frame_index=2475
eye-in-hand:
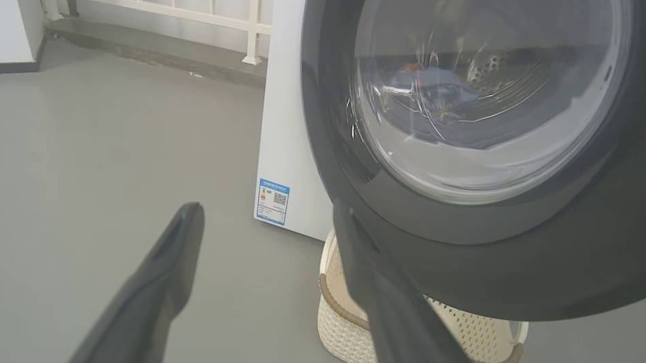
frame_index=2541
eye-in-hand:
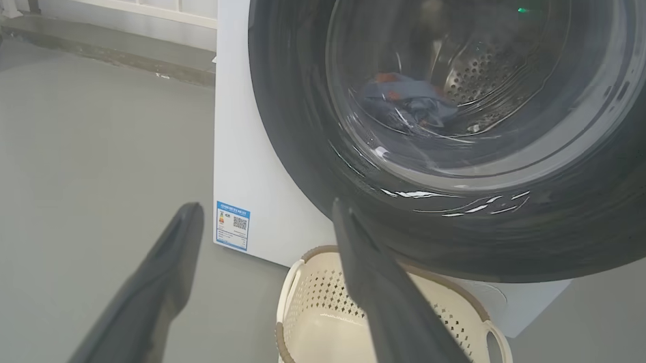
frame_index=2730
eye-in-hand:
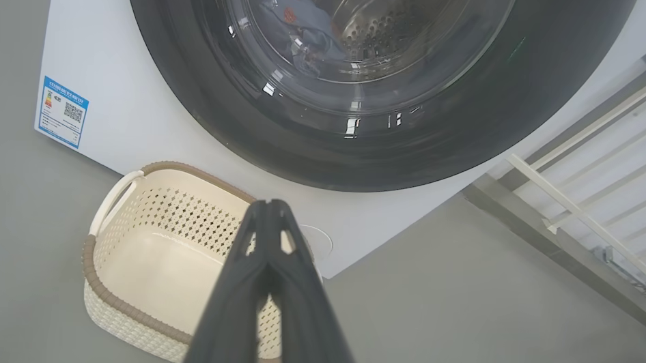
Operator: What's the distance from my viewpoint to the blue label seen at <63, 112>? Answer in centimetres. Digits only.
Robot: 48.6
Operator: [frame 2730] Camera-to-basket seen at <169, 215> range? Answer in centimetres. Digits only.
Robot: 54.8
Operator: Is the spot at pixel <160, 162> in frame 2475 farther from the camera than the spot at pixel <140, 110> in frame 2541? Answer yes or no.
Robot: no
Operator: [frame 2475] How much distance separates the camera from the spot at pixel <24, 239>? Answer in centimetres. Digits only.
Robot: 56.5
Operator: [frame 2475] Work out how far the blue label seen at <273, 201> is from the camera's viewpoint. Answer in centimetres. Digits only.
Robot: 75.5
